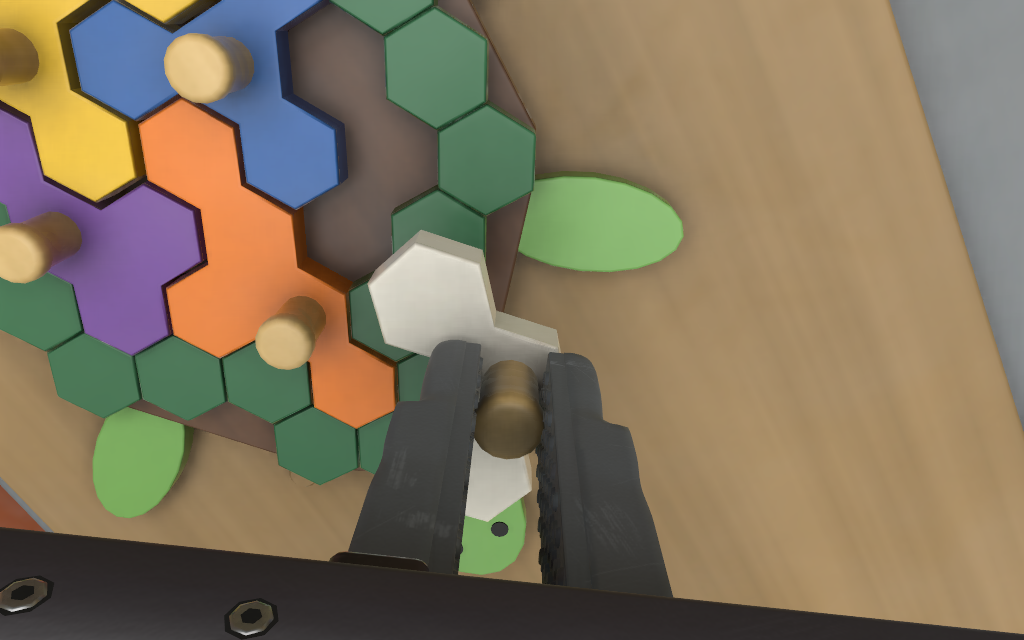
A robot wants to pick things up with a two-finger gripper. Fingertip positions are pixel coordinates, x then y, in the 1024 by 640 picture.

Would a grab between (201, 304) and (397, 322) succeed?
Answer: Yes

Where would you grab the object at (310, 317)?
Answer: [[242, 283], [357, 354]]

